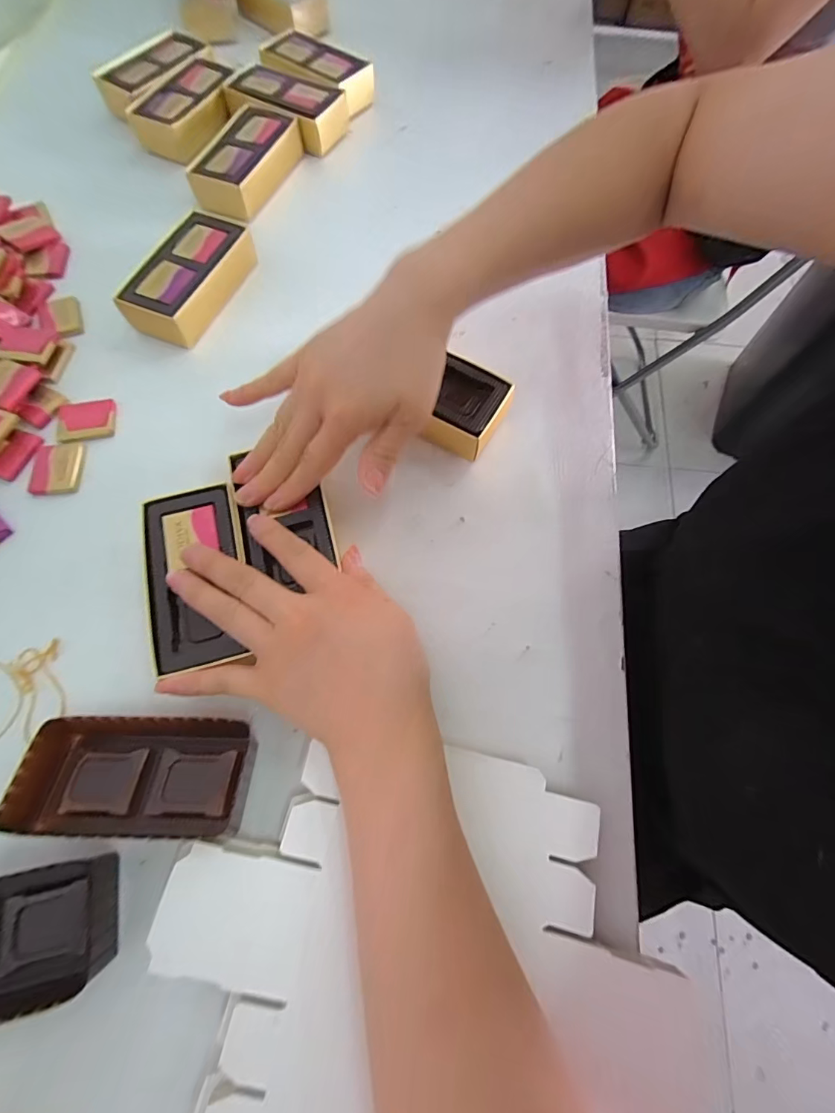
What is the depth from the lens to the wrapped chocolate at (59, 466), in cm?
32.0
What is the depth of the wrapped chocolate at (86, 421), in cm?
33.6
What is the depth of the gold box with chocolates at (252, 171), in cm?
42.5
